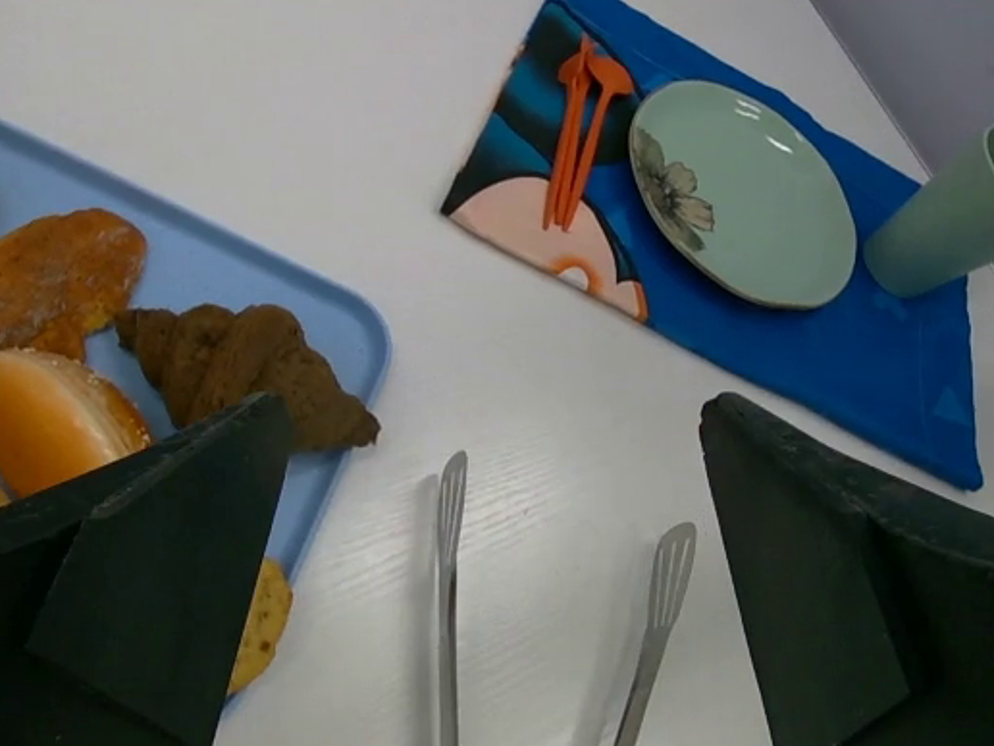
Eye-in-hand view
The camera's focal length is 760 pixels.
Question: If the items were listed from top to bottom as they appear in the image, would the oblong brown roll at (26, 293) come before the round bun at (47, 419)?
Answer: yes

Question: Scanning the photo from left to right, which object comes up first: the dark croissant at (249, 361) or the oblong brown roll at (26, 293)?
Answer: the oblong brown roll

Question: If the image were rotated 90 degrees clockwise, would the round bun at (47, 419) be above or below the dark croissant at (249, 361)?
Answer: above

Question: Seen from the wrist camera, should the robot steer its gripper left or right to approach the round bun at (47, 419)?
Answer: left

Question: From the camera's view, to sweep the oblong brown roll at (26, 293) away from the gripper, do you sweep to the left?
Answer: yes

